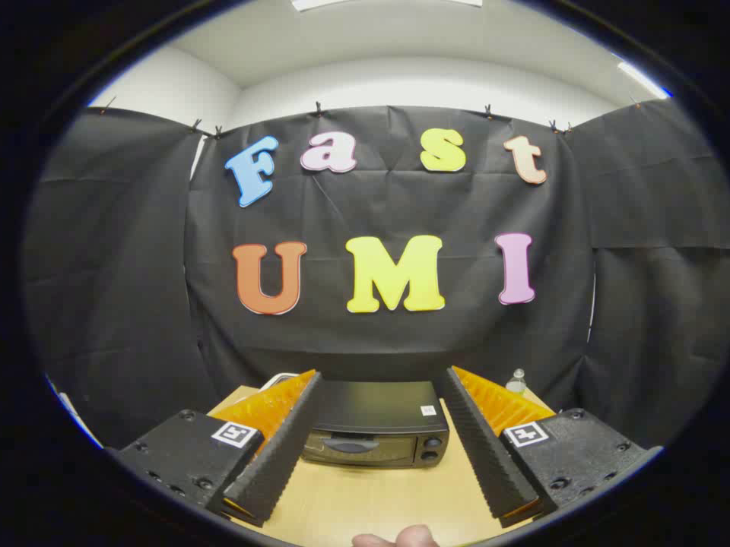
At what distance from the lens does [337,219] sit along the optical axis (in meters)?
0.904

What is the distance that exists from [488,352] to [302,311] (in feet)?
2.418

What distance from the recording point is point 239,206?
0.939 meters

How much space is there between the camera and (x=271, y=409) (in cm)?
9.3

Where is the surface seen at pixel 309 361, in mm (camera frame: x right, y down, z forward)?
(-216, 381, 865)

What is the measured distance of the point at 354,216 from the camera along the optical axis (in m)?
0.902

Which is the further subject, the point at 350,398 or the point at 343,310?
the point at 343,310

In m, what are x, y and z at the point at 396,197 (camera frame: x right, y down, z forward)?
(0.116, -0.337, 0.894)

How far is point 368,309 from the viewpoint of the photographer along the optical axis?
874 millimetres

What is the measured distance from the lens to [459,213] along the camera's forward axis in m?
0.873

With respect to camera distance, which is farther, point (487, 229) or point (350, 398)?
point (487, 229)

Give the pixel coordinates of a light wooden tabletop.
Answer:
[379, 497]

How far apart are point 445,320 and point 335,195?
682 mm

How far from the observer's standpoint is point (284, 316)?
0.886 meters

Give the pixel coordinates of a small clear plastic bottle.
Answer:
[517, 381]

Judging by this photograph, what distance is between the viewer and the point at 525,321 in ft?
2.638

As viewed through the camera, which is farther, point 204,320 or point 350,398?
point 204,320

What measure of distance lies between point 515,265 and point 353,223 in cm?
64.8

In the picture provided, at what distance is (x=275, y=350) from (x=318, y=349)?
18.3 cm
